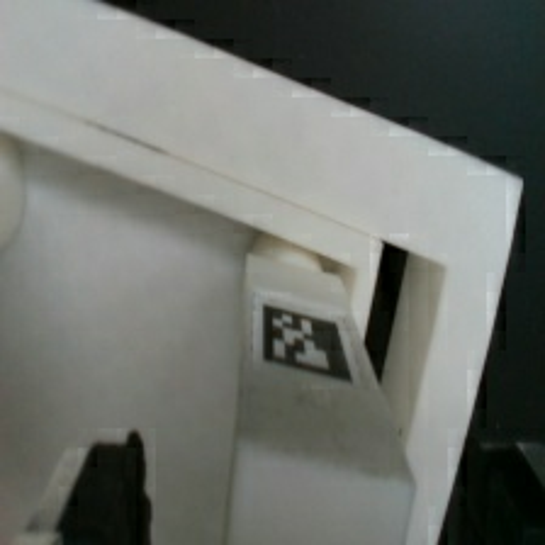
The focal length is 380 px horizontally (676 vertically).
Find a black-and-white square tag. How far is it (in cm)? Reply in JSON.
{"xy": [293, 339], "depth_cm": 9.3}
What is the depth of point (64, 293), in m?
0.153
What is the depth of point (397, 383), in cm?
15.1
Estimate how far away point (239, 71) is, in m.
0.115
